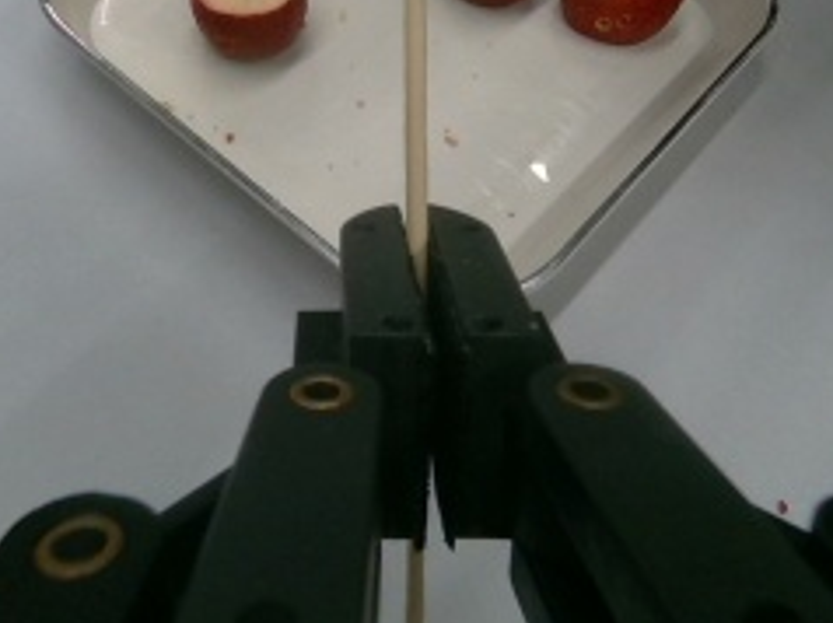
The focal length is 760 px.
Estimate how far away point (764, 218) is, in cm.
18.0
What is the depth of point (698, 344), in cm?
16.2
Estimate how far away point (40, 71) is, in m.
0.20
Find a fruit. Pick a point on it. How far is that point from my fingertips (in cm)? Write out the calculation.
Where the fingertips would meet: at (397, 278), depth: about 11.4 cm
Fruit: at (250, 1), depth: about 18.4 cm
Forward = object depth - fingertip depth = 18.4 - 11.4 = 7.0 cm
Right of the fingertips: about -3.0 cm
Down from the fingertips: about -6.2 cm
Straight-line distance = sqrt(forward^2 + right^2 + down^2) = sqrt(7.0^2 + (-3.0)^2 + (-6.2)^2) = 9.8 cm
